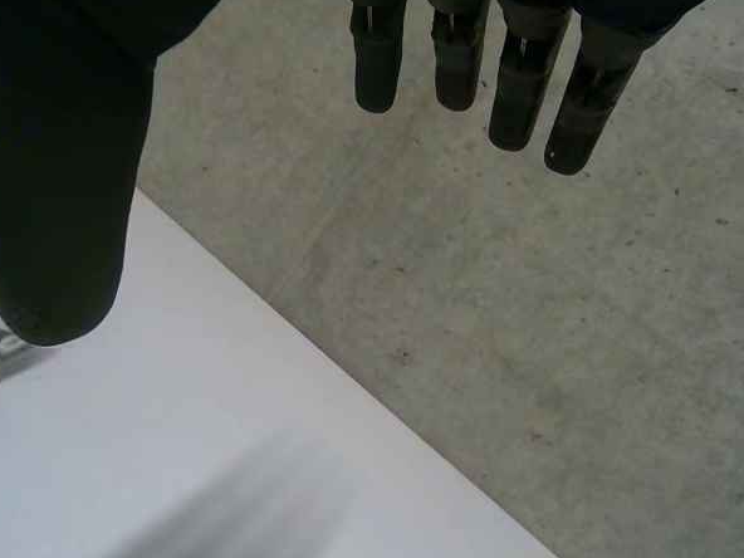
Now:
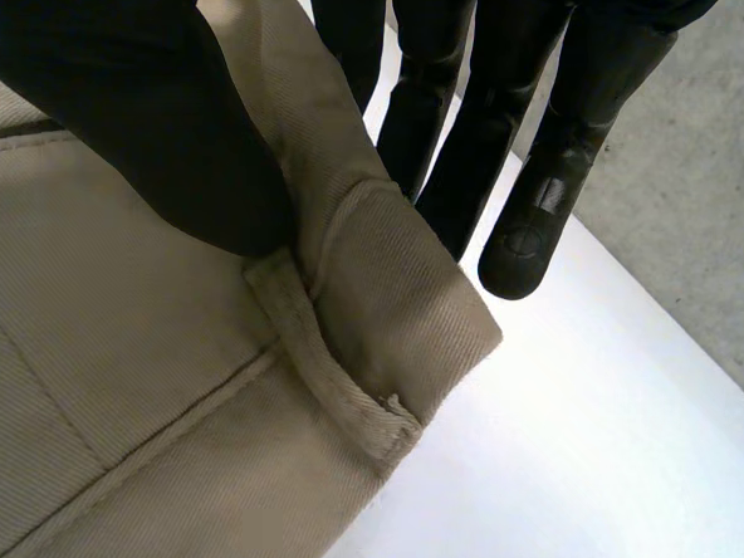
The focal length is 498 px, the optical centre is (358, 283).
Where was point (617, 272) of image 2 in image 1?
[430, 458]
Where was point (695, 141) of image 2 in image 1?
[465, 345]
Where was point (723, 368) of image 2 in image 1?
[533, 534]
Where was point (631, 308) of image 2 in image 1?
[443, 493]
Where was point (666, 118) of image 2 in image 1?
[442, 329]
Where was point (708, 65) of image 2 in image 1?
[460, 290]
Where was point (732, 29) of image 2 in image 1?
[468, 266]
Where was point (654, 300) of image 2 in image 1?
[466, 479]
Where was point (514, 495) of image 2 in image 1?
out of view
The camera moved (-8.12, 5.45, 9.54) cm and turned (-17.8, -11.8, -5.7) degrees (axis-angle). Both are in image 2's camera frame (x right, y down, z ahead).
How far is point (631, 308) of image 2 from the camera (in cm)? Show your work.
Same point in image 1: (443, 493)
Lens distortion: small
Corrected for the turn = (443, 493) rotated by (17.8, 11.8, 5.7) degrees = (529, 345)
Parallax in x = 529 - 631 = -102 px
Pixels from centre = 529 - 358 = 171 px
Depth = (focal length * move right - pixels from centre * move ahead) / parallax = (498 * (-8.12) - 171 * 9.54) / (-102) = (-4043.76 - 1631.34) / (-102) = -5675.1 / (-102) = 55.6 cm
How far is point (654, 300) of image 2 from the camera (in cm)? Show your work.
Same point in image 1: (466, 479)
Lens distortion: small
Corrected for the turn = (466, 479) rotated by (17.8, 11.8, 5.7) degrees = (555, 336)
Parallax in x = 555 - 654 = -99 px
Pixels from centre = 555 - 358 = 197 px
Depth = (focal length * move right - pixels from centre * move ahead) / parallax = (498 * (-8.12) - 197 * 9.54) / (-99) = (-4043.76 - 1879.38) / (-99) = -5923.14 / (-99) = 59.8 cm
